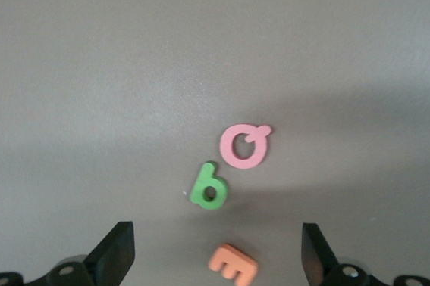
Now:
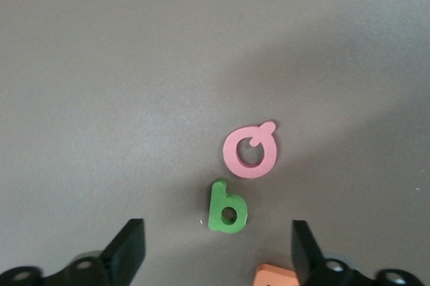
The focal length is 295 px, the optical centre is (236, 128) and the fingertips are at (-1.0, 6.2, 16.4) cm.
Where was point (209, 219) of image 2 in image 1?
[192, 192]
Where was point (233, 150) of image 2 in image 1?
[230, 140]
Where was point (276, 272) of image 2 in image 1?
[234, 253]
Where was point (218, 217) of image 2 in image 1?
[200, 192]
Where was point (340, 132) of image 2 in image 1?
[323, 151]
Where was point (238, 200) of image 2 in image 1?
[221, 183]
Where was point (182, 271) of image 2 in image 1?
[155, 230]
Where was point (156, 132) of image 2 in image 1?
[170, 106]
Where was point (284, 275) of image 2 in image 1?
[240, 258]
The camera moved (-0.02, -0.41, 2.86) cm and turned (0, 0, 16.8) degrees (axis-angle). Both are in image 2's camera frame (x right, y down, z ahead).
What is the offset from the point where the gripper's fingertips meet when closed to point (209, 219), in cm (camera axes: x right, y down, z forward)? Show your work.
Same point in image 1: (192, 192)
Lens distortion: small
With the camera's turn undone = (192, 192) rotated by (0, 0, -16.8) degrees = (212, 202)
Disparity in y = 202 - 219 = -17 px
Pixels from centre = 202 - 128 = 74 px
Depth = (focal length * move down - pixels from centre * move ahead) / disparity = (295 * (-0.41) - 74 * 2.86) / (-17) = (-120.95 - 211.64) / (-17) = -332.59 / (-17) = 19.6 cm
Right of the camera = (x - centre x) * depth / focal length = (209 - 236) * 19.6 / 295 = -1.8 cm
Down from the camera = (y - centre y) * depth / focal length = (219 - 128) * 19.6 / 295 = 6.0 cm
Offset = (right, down, depth) - fingertips = (-1.8, 6.0, 19.6) - (-1.0, 6.2, 16.4) = (-0.8, -0.2, 3.2) cm
If I closed now, would that point be between the fingertips? no
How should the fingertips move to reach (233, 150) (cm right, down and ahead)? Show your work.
Same point in image 1: (230, 140)
Lens distortion: small
With the camera's turn undone = (230, 140) rotated by (0, 0, -16.8) degrees = (234, 141)
Disparity in y = 141 - 150 = -9 px, too small to triangulate
Depth ≈ 18.0 cm
Right of the camera = (x - centre x) * depth / focal length = (233 - 236) * 18.0 / 295 = -0.2 cm
Down from the camera = (y - centre y) * depth / focal length = (150 - 128) * 18.0 / 295 = 1.3 cm
Offset = (right, down, depth) - fingertips = (-0.2, 1.3, 18.0) - (-1.0, 6.2, 16.4) = (0.8, -4.9, 1.6) cm
If I closed now, would that point be between the fingertips? no
